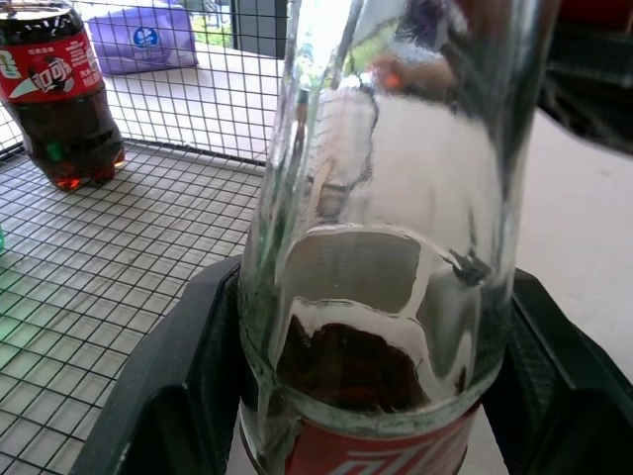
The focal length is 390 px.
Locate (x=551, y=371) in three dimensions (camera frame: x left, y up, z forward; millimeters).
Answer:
(-37, -21, 61)

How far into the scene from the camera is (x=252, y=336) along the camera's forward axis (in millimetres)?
66

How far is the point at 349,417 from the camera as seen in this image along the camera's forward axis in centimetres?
6.1

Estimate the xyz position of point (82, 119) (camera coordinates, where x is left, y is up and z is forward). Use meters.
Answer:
(0.160, 0.082, 0.268)

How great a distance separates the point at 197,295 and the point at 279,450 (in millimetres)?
31

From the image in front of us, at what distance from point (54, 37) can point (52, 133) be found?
2.37 inches

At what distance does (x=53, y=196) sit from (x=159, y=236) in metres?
0.098

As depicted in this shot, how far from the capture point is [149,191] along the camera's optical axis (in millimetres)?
291

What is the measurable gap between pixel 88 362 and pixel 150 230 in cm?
9.8

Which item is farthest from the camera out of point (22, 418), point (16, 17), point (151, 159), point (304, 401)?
point (151, 159)

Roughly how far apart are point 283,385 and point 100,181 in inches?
11.36

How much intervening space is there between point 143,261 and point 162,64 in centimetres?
30.3

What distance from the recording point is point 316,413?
0.203ft

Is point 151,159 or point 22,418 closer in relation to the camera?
point 22,418

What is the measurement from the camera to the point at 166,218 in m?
0.268

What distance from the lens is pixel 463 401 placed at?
0.211 ft

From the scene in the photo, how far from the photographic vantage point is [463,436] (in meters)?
0.070

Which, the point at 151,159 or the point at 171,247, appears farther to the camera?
the point at 151,159

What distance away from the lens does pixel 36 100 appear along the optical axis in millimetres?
247

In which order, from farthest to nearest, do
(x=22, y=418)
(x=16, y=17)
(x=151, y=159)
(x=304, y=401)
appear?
(x=151, y=159), (x=16, y=17), (x=22, y=418), (x=304, y=401)

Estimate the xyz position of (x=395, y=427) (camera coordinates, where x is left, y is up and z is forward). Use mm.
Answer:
(-12, -29, 61)

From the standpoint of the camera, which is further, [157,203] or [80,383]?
[157,203]

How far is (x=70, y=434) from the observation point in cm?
15.8
